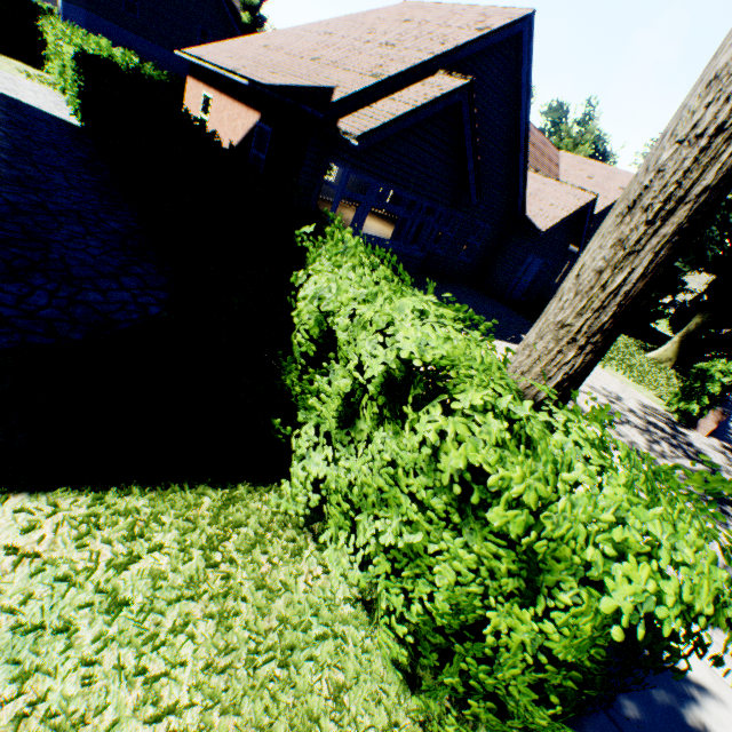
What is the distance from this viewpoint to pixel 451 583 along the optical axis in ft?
7.17

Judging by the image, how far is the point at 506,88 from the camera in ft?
37.9

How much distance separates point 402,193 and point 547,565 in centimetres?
1026

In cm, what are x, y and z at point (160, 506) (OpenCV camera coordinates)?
(-171, 117, 305)

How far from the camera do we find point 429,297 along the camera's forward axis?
9.36ft

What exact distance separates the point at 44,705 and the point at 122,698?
377mm

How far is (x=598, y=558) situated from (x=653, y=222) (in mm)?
2053

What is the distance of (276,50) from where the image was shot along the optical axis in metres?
12.0

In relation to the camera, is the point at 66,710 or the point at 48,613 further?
the point at 48,613

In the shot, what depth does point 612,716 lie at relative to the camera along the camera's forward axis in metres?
3.02

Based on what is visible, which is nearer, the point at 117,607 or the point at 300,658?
the point at 117,607

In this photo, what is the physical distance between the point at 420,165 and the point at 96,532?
10.5m

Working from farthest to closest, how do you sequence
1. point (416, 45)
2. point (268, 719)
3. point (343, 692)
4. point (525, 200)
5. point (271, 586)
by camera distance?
point (525, 200) → point (416, 45) → point (271, 586) → point (343, 692) → point (268, 719)

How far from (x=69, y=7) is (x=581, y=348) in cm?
4975

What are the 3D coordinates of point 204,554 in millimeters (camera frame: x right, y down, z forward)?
(-1279, 1487, 2893)

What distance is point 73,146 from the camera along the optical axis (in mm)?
10344

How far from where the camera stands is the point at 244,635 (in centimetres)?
258

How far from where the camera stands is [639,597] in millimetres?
1463

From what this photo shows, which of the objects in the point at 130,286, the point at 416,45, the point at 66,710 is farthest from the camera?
the point at 416,45

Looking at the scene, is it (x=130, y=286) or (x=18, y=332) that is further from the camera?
(x=130, y=286)

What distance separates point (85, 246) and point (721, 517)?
839 centimetres

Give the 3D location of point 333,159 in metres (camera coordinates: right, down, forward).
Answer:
(-0.83, -5.24, 9.29)

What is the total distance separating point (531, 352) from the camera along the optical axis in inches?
114
